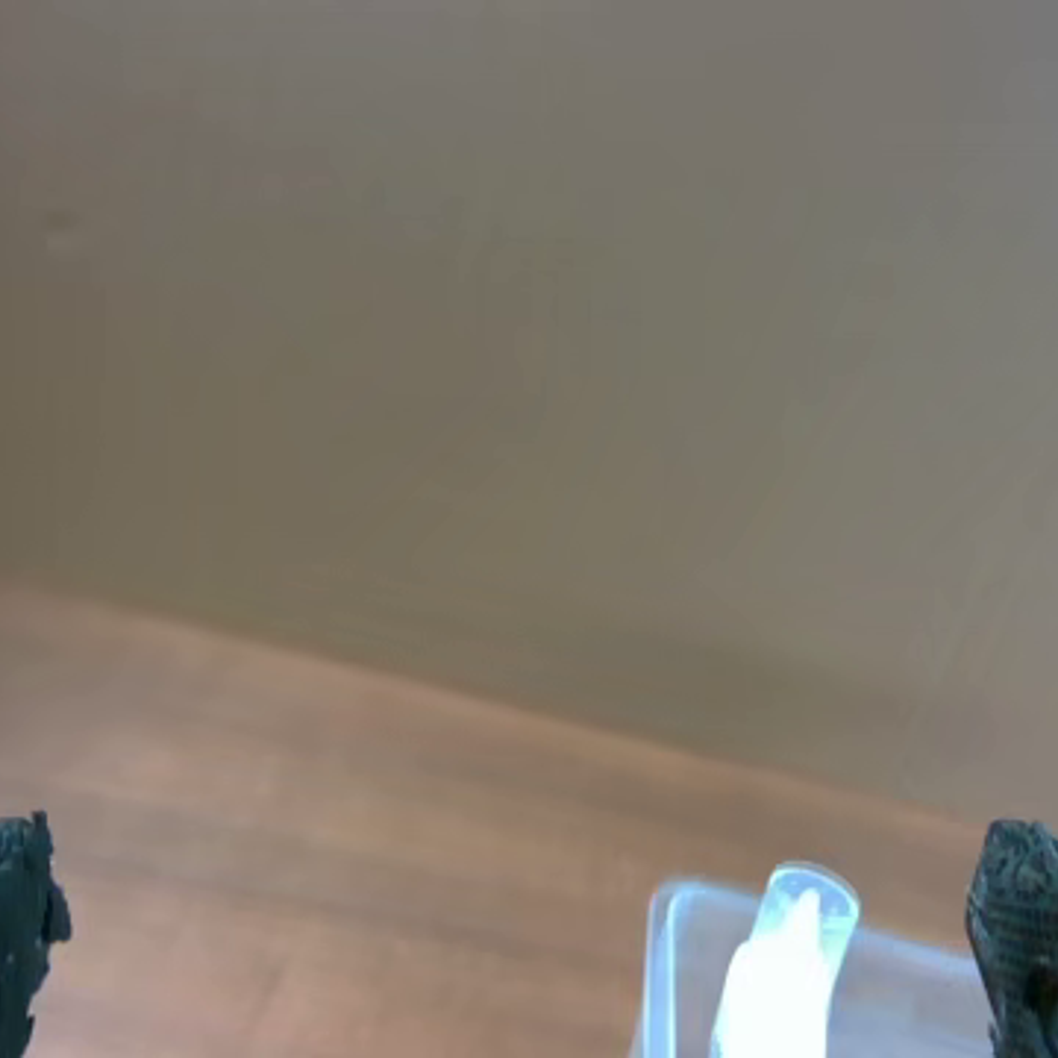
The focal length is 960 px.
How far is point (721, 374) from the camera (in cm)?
58.5
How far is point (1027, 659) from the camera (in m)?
0.625
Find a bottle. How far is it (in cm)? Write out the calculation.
Location: (789, 938)
Endpoints: (736, 955), (836, 979)
Span in pixels = sqrt((836 - 736)^2 + (979 - 955)^2) = 103 px
Physical span ≈ 3.2 cm
Distance from the camera = focal length * physical span / span in pixels = 960 * 3.2 / 103 = 29.8 cm
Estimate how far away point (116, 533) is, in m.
0.668
